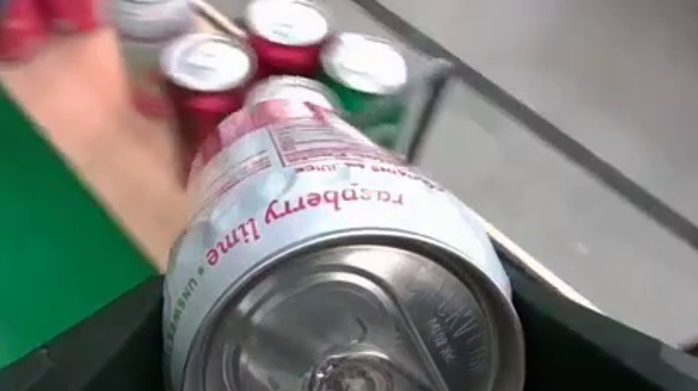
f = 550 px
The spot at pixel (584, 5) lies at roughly 215 cm from the camera.
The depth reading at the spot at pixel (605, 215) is 161 cm.
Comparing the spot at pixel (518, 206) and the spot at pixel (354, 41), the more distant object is the spot at pixel (518, 206).
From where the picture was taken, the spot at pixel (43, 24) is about 49 cm away.
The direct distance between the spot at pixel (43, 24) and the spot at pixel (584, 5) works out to 209 cm.
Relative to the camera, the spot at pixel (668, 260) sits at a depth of 156 cm.
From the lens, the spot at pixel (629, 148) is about 177 cm away.
